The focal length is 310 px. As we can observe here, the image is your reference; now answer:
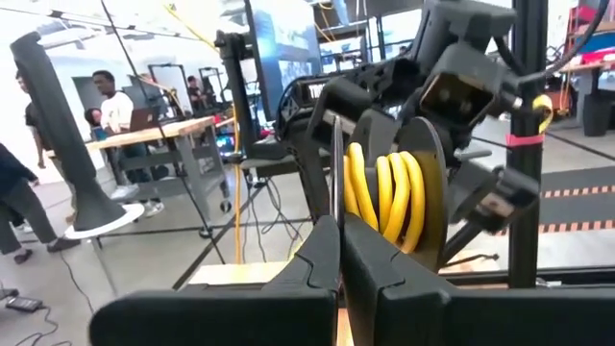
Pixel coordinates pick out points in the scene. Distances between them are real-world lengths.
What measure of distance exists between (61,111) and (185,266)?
4.171 feet

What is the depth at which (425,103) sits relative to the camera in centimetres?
24.7

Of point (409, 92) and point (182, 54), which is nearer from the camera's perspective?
point (409, 92)

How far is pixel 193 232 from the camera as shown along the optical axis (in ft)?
9.174

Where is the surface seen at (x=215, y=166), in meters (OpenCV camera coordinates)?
(-0.970, -0.096, 3.205)

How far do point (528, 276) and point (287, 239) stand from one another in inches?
74.67

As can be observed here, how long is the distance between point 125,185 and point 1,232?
3.398 feet

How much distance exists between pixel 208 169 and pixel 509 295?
134.05 inches

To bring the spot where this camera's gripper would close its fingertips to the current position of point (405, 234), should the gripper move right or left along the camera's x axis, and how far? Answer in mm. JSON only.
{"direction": "right", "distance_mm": 27}

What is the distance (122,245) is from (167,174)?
0.810 metres

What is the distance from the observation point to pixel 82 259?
2.673 metres

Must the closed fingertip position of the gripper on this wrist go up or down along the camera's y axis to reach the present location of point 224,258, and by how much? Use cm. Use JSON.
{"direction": "down", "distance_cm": 58.2}

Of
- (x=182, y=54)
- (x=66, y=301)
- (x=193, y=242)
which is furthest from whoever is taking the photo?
(x=182, y=54)

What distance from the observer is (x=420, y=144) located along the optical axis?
126 mm

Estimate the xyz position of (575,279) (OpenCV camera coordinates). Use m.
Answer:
(0.520, 0.202, 0.603)

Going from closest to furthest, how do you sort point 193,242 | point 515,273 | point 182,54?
point 515,273
point 193,242
point 182,54

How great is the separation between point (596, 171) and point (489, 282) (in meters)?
2.928

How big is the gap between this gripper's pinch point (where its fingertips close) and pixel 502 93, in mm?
190

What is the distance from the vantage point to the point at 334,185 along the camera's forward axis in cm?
11.1

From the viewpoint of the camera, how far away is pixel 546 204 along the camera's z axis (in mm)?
2281

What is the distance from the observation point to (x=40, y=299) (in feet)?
7.169

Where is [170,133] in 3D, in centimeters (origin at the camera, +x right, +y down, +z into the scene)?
(-108.8, -33.5, 241.9)

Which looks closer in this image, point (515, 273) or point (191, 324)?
point (191, 324)

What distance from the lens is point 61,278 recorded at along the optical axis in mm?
2412

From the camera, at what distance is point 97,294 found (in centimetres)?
212.1

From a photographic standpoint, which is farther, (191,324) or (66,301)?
(66,301)

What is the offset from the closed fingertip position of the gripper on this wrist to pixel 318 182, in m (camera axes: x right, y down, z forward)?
(0.006, -0.007, 0.487)
